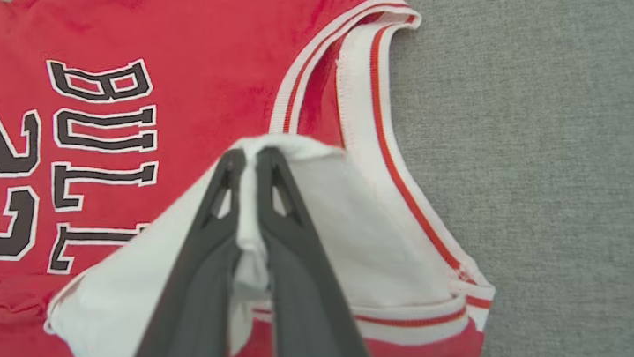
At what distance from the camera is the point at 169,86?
22.9 cm

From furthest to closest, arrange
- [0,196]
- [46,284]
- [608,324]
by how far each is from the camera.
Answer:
[0,196]
[46,284]
[608,324]

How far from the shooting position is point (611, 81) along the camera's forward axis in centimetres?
20.5

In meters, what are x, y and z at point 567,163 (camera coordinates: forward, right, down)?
(0.198, 0.101, -0.007)

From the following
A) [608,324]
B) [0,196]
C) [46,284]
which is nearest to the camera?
[608,324]

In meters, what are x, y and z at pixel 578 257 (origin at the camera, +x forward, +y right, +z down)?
(0.188, 0.097, 0.029)

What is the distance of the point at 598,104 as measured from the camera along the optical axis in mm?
203

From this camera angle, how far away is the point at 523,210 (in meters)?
0.194

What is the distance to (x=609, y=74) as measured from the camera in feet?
0.676

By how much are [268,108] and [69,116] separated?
0.119 m

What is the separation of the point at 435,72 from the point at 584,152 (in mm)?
67

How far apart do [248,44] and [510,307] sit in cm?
16.8

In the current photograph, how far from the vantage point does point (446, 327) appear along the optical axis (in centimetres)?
14.4

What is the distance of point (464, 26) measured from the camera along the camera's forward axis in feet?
0.725

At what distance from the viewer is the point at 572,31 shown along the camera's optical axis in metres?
0.214

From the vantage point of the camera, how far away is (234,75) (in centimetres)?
22.6

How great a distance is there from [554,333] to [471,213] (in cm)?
5.0

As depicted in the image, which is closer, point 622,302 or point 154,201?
point 622,302

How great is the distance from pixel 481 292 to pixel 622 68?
4.61 inches

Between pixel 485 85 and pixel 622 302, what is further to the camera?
pixel 485 85

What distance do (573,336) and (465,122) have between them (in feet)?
0.293

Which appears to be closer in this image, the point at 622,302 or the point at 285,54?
the point at 622,302

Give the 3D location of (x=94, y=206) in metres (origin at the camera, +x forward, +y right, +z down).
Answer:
(0.214, -0.115, 0.016)
